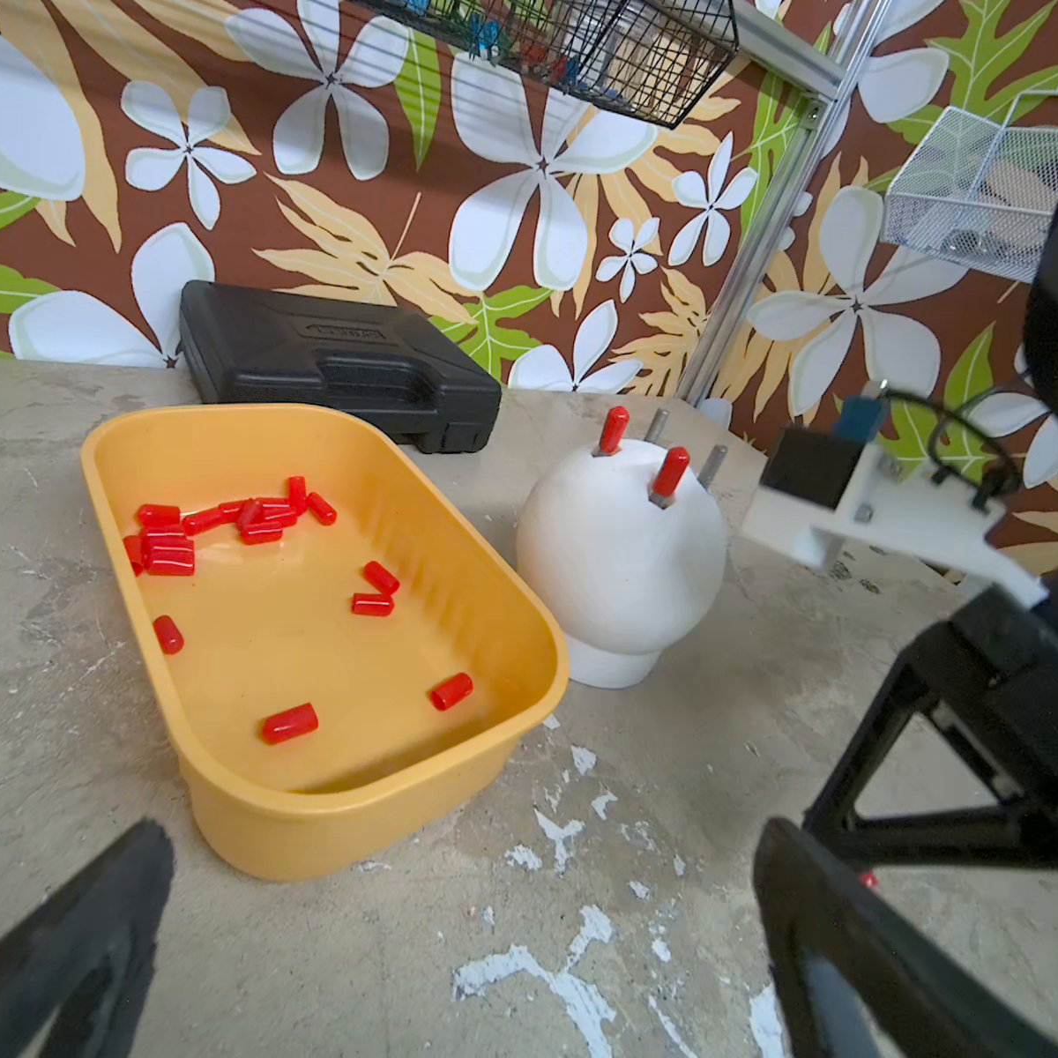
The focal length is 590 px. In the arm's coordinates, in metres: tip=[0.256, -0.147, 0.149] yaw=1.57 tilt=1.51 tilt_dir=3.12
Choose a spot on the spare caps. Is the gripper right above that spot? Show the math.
Spare caps: pixel (167, 550)
Where the gripper would land: below the image
Gap right in the image ≈ -0.131 m
Gap up in the image ≈ 0.208 m
Image right, in the arm's axes = (cos(yaw), sin(yaw)) = (cos(1.57), sin(1.57)) = (0.001, 1.000)
Image up, in the arm's axes = (-sin(yaw), cos(yaw)) = (-1.000, 0.001)
Move = gap right × image right + gap up × image up = -0.131 × (0.001, 1.000) + 0.208 × (-1.000, 0.001) = (-0.208, -0.131) m
New position = tip + move = (0.256, -0.147) + (-0.208, -0.131) = (0.048, -0.278) m
Distance to move = √((-0.208)² + (-0.131)²) = 0.246 m
Lined up (within 0.02 m)? 0.246 ≥ 0.02, so no
